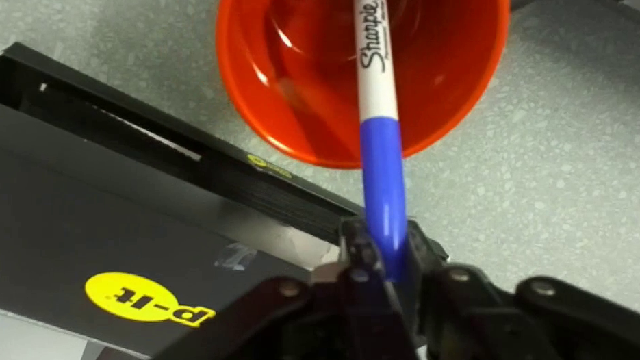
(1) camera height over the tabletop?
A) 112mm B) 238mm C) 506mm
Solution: B
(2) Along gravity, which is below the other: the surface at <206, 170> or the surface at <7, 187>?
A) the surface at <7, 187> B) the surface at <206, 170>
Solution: B
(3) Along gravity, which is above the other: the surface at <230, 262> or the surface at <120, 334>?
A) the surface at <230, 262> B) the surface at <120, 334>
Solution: A
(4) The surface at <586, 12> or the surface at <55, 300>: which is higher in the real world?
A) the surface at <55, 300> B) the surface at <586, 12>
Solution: A
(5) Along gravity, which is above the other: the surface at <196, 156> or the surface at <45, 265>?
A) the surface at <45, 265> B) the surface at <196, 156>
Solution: A
